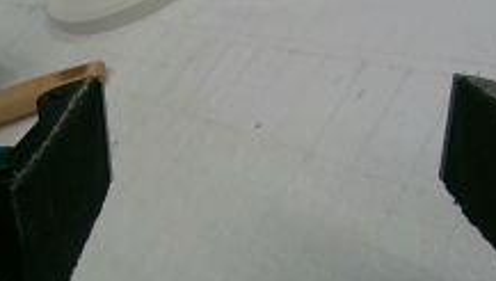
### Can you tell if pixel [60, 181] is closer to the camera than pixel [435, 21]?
Yes

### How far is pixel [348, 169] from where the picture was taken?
7.1 inches

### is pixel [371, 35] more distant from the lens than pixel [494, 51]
Yes

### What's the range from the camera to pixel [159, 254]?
7.7 inches

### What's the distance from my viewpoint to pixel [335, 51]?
8.7 inches

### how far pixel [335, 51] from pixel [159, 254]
4.5 inches

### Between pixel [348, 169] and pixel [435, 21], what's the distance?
3.0 inches

